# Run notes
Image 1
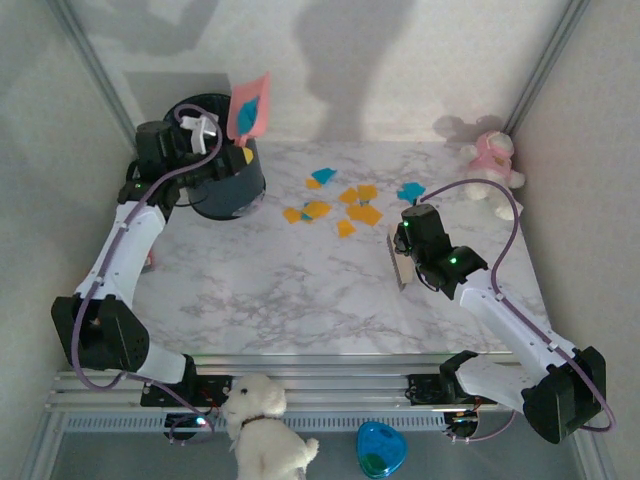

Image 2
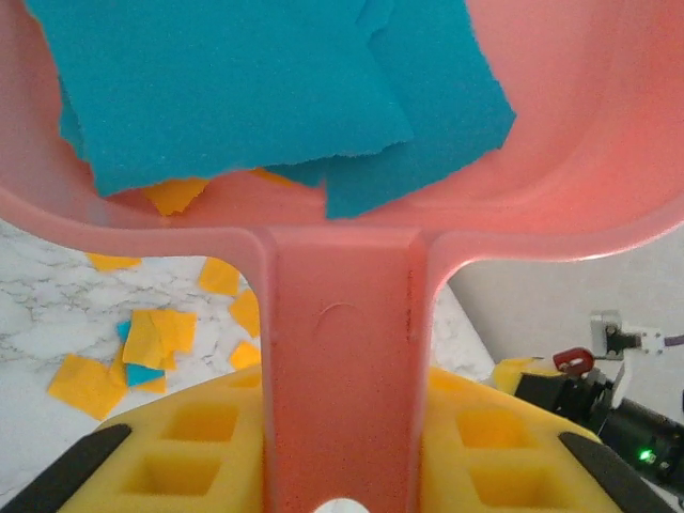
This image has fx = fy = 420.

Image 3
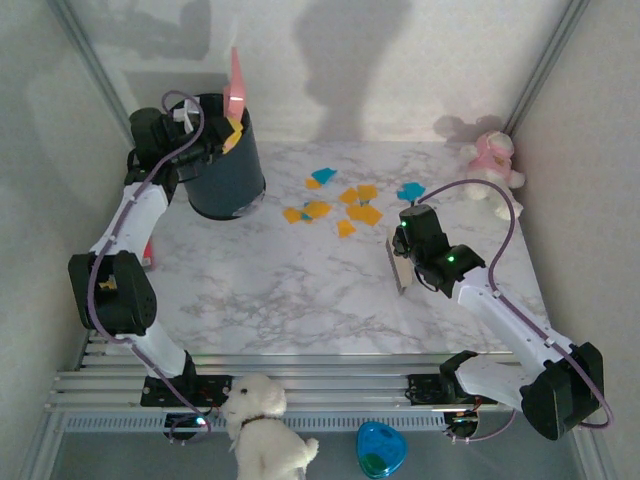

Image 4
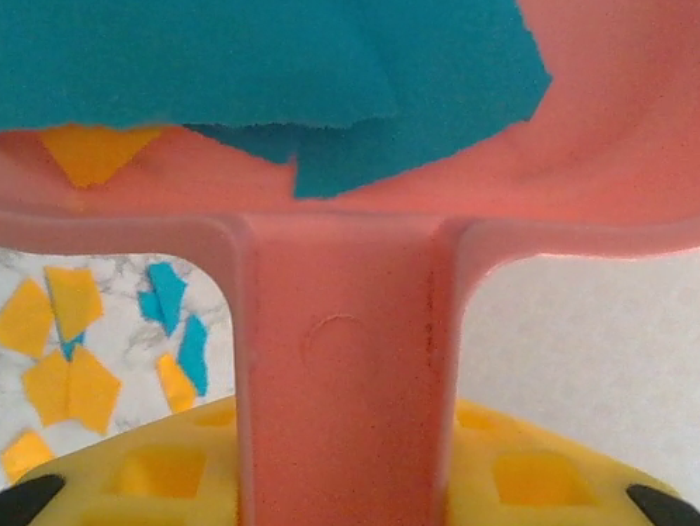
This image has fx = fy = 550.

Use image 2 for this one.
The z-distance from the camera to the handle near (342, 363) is 2.6 inches.
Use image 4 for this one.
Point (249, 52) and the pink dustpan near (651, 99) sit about 2.6 inches from each other.
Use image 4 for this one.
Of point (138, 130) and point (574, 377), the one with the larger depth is point (574, 377).
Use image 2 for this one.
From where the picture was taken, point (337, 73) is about 3.3 inches away.
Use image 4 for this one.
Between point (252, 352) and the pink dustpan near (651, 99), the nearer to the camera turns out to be point (252, 352).
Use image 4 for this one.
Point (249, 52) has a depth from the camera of 3.4 inches.
